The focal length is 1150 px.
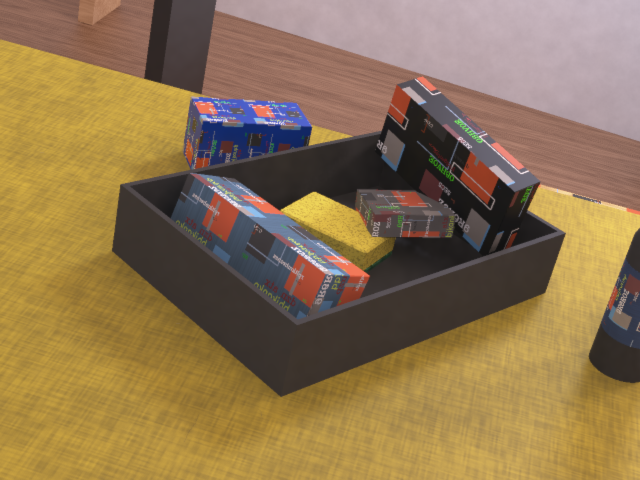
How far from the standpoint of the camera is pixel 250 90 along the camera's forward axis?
351.7 centimetres

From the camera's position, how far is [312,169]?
50.17 inches

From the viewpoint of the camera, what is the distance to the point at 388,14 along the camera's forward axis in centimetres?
389.7

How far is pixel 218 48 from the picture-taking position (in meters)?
3.774

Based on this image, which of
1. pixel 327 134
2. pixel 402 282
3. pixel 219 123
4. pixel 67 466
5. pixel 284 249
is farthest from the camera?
pixel 327 134

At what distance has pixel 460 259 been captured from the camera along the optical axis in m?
1.254

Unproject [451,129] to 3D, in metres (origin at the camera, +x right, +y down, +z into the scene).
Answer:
(0.136, -0.114, 1.189)

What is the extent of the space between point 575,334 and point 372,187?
0.321 m

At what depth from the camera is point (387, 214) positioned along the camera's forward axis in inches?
46.54

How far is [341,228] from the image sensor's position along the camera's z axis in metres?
1.194

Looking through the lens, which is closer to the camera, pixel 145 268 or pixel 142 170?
pixel 145 268

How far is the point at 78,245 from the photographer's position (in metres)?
1.130

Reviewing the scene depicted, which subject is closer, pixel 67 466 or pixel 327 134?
pixel 67 466

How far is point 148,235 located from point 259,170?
18.0 cm

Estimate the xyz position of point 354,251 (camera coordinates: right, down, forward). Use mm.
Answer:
(35, 12, 1169)

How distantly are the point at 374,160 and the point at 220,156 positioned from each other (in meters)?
0.182

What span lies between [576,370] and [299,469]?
0.339m
